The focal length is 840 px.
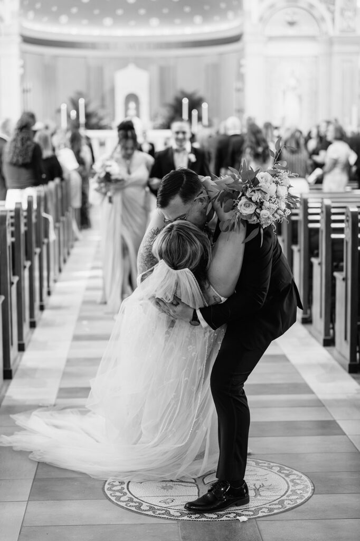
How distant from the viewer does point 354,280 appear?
208 inches

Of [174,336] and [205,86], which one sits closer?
[174,336]

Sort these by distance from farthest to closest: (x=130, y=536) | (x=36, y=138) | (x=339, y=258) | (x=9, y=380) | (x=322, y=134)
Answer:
(x=322, y=134) → (x=36, y=138) → (x=339, y=258) → (x=9, y=380) → (x=130, y=536)

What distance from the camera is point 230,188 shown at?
3188 millimetres

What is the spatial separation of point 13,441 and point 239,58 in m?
18.2

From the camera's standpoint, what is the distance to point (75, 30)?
22672mm

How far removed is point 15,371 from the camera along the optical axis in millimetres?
5422

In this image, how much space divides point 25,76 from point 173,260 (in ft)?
62.5

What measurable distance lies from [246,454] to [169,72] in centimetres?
2135

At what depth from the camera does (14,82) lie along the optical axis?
18734 millimetres

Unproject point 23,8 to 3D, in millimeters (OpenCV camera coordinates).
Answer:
(-3726, -6227, 20062)

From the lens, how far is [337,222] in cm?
671

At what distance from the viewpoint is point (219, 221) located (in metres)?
3.25

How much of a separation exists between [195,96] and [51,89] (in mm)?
3963

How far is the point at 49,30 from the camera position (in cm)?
2192

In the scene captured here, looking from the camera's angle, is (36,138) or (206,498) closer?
(206,498)

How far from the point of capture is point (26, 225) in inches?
271

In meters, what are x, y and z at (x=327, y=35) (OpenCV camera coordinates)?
(3.29, -5.27, 18.88)

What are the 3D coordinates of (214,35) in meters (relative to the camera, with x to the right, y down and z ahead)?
(0.89, -6.13, 21.95)

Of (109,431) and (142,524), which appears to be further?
(109,431)

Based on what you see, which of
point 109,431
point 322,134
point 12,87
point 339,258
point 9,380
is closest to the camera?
point 109,431

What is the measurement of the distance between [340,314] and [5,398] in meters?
2.28

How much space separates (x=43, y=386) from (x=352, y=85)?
15.4 meters
